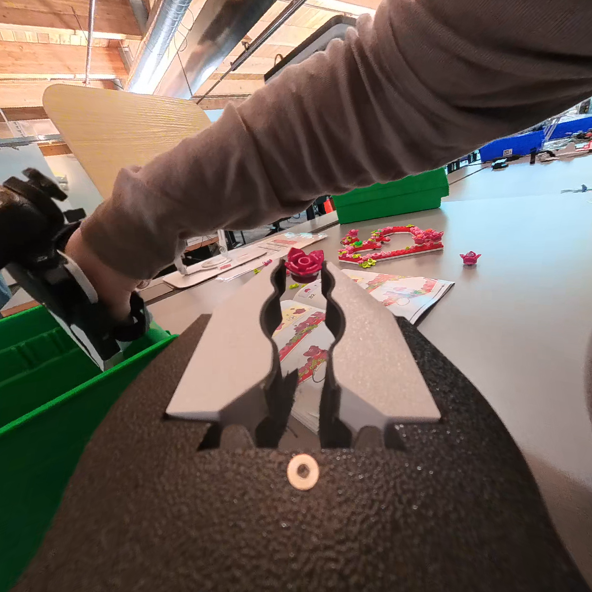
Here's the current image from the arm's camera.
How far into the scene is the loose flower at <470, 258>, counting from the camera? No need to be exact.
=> 13 inches
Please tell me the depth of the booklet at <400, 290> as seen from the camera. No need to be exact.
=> 13 inches
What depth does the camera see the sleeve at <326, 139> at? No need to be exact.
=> 8 inches
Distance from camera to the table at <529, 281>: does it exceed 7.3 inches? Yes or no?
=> yes
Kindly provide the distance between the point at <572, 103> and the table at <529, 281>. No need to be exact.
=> 8 inches
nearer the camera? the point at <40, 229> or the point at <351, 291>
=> the point at <351, 291>
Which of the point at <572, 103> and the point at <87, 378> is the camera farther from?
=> the point at <87, 378>
